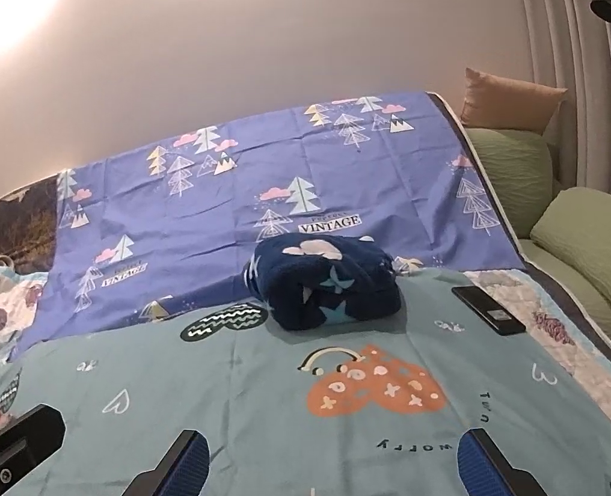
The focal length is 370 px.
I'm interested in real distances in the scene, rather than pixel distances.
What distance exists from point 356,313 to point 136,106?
1.308 m

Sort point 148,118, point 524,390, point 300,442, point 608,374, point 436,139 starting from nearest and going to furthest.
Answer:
point 300,442
point 524,390
point 608,374
point 436,139
point 148,118

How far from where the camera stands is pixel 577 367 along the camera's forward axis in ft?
1.471

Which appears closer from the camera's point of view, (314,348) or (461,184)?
(314,348)

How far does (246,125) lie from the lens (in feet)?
4.301

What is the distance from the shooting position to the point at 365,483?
26.0 centimetres

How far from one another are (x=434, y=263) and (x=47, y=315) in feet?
3.701

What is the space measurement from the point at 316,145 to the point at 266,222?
0.367 m

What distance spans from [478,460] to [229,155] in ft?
4.131

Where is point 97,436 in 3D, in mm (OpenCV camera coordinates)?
(-257, 206, 350)

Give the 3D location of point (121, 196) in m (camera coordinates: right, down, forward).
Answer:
(-0.668, -0.217, 1.234)

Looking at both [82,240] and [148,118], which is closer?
[82,240]

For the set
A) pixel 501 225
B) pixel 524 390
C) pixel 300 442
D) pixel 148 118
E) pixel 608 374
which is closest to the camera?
pixel 300 442

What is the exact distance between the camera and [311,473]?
277 mm

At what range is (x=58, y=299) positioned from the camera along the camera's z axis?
0.998m

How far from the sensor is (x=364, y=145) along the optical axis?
1192mm

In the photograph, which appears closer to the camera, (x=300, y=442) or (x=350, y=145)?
(x=300, y=442)

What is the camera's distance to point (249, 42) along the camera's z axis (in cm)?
128.6

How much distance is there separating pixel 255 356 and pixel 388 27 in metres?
1.360

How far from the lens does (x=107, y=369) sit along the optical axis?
1.643ft

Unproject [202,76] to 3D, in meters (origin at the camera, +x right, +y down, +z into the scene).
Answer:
(-0.406, -0.694, 1.317)

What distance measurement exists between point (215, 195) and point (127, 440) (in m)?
0.891

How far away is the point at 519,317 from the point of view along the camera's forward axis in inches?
23.41
